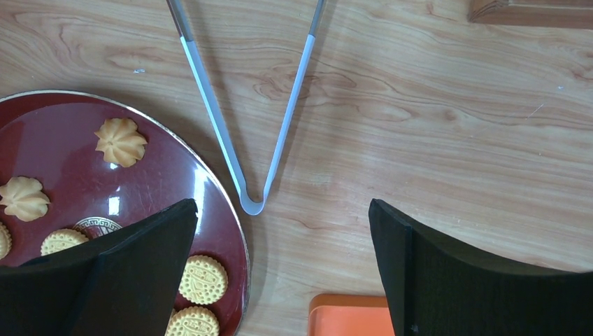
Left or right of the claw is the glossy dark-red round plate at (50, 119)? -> Should be left.
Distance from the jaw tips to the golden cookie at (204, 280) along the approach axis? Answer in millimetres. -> 16 mm in the pointing direction.
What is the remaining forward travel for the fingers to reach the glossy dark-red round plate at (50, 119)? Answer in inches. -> Roughly 4.7 in ahead of the tips.
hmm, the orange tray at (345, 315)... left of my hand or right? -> For the orange tray at (345, 315), it's right.
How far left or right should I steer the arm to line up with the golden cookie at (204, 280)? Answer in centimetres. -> About 7.6 cm left.
